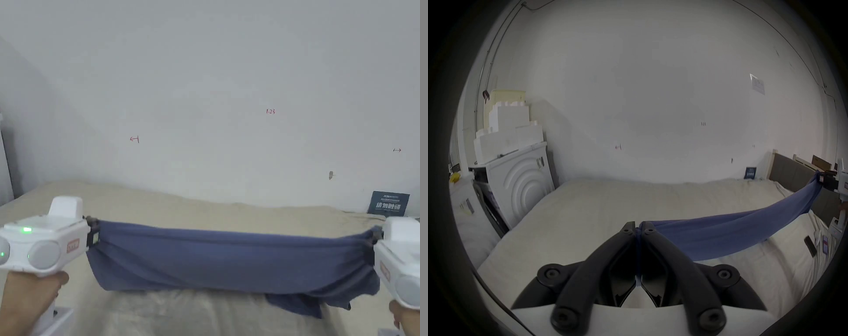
What's the camera depth reading for the point at (718, 192)? 29.7in
What's the distance to the point at (592, 197) from the camera position? 27.9in
Find the depth of the point at (602, 216). 22.1in
Does the camera see the point at (582, 156) at a greater distance than the point at (677, 111)? Yes or no? yes
What's the range from the camera to the point at (547, 127)? 34.9in
What's the distance from my viewpoint to the point at (571, 162)? 38.8in
How much distance lies between the point at (582, 156) and the point at (677, 111), point to point? 32.5in
